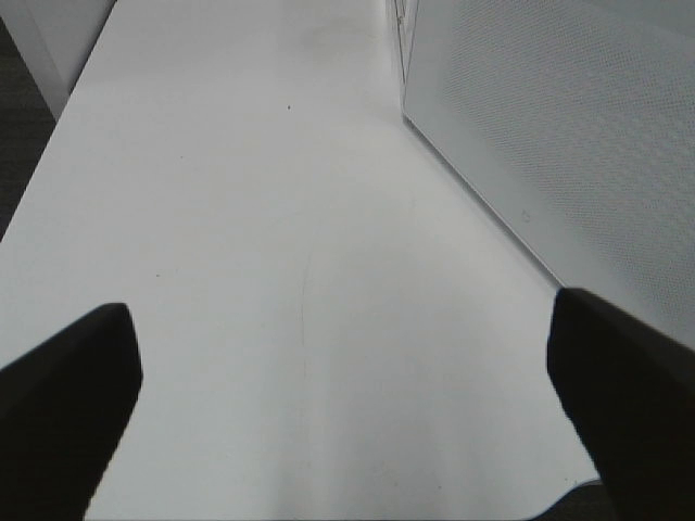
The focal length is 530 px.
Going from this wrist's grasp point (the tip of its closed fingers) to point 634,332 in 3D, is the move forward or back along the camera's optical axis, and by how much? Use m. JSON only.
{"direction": "back", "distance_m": 0.023}

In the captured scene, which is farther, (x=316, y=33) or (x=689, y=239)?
(x=316, y=33)

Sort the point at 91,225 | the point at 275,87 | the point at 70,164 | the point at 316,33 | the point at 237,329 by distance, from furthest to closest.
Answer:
the point at 316,33
the point at 275,87
the point at 70,164
the point at 91,225
the point at 237,329

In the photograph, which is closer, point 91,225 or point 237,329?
point 237,329

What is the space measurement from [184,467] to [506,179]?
1.027 ft

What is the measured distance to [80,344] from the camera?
9.8 centimetres

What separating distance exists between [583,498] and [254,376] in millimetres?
224

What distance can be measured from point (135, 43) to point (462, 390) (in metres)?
0.529

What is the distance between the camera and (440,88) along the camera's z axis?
47.1 centimetres

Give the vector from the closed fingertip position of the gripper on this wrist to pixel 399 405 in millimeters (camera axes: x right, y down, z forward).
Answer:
(37, 83, 245)

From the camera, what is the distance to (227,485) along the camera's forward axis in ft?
1.096

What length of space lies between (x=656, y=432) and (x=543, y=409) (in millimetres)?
304

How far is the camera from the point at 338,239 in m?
0.454

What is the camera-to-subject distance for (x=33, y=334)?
0.396 meters

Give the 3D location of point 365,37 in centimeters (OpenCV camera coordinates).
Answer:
(2.4, -23.8, 64.4)

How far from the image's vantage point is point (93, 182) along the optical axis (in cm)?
49.1

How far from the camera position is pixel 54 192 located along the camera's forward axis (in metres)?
0.483

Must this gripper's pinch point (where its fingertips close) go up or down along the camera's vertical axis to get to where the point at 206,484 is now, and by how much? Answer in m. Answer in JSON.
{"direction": "down", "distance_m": 0.122}

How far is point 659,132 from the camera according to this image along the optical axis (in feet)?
0.960

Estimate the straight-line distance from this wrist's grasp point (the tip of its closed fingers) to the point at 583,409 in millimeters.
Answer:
50

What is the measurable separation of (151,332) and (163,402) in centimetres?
5.6

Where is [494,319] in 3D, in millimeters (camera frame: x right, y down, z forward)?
(113, 63, 408)

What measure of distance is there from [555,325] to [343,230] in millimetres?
344

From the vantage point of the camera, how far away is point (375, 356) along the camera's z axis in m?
0.388

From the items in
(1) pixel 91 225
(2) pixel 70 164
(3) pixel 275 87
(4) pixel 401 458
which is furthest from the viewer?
(3) pixel 275 87

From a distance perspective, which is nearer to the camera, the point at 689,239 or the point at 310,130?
the point at 689,239

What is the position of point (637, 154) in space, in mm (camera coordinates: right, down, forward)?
(168, -47, 310)
